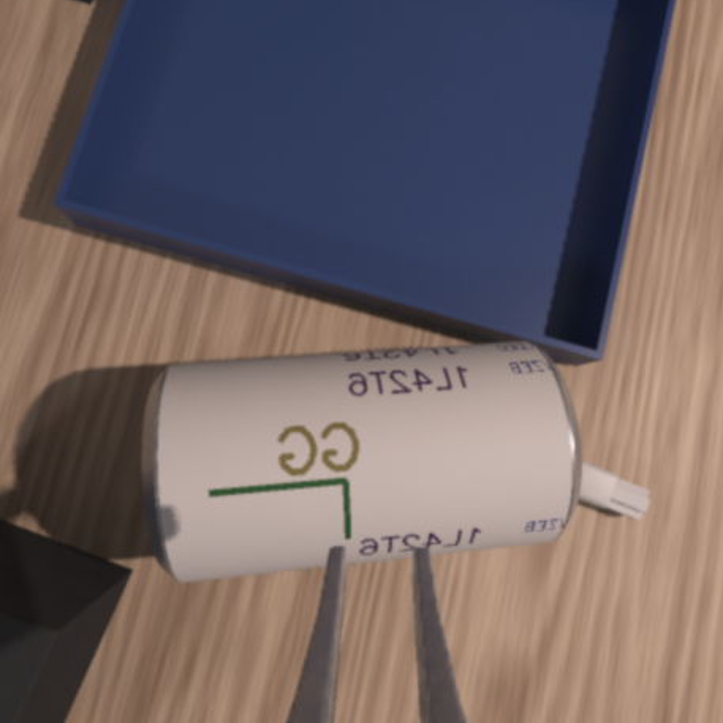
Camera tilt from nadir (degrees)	8
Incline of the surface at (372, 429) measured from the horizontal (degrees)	14
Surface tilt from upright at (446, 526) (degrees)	50
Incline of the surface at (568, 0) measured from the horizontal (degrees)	0
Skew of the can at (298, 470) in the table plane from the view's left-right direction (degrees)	4
